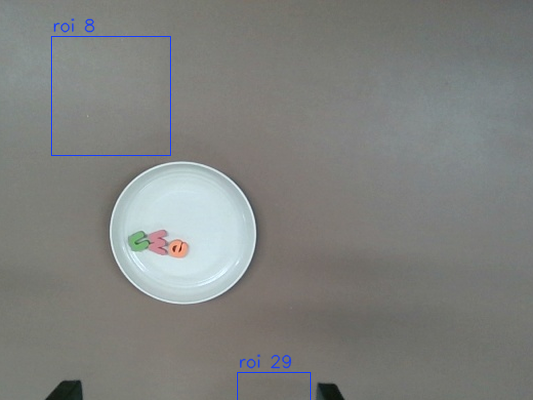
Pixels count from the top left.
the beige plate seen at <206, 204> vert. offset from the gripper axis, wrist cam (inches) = up: 2.9
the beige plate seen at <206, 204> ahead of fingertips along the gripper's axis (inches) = 15.7
